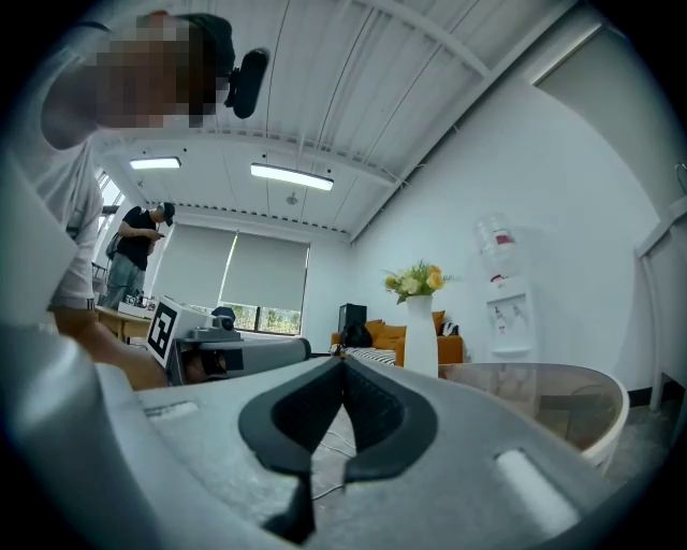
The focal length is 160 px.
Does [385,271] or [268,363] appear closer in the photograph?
[268,363]

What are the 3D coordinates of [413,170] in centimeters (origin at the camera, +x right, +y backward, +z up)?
(106.4, -214.1, 164.9)

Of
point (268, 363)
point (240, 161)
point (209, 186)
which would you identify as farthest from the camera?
point (209, 186)

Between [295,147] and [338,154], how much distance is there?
2.047 ft

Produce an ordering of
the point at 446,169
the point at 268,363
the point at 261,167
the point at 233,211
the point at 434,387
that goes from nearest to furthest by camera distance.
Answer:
the point at 434,387 → the point at 268,363 → the point at 446,169 → the point at 261,167 → the point at 233,211

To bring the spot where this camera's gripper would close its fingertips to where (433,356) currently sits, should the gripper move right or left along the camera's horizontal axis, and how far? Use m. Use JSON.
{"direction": "right", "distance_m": 0.237}

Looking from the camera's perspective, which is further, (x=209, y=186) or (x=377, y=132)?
(x=209, y=186)

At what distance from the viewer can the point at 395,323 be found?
212.8 centimetres

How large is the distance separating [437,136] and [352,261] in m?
3.04

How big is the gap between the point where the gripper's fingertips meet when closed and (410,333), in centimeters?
37.5

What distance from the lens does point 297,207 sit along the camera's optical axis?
3.20m

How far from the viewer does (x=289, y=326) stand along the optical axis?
3.25 metres

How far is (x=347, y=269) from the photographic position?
3.90 metres

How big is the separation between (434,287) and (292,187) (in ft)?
10.06

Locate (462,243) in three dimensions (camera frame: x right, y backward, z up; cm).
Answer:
(111.6, -133.4, 31.6)

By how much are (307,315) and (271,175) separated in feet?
8.65

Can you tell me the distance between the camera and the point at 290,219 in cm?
358.5

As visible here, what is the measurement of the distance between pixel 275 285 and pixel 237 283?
82.8cm

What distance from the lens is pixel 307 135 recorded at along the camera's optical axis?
1.76m

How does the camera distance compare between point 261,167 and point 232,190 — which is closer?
point 261,167

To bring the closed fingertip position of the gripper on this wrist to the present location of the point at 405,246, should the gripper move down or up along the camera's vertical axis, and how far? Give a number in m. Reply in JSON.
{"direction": "up", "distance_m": 0.476}

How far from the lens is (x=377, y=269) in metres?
2.85

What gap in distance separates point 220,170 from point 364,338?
11.766 ft

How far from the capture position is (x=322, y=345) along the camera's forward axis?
319.5 cm

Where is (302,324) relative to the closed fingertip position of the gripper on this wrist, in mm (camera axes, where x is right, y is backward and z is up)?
(-886, -3109, -956)

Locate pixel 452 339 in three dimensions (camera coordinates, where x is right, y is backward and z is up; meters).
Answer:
(0.882, -1.140, -0.524)

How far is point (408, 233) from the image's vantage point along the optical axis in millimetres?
2148
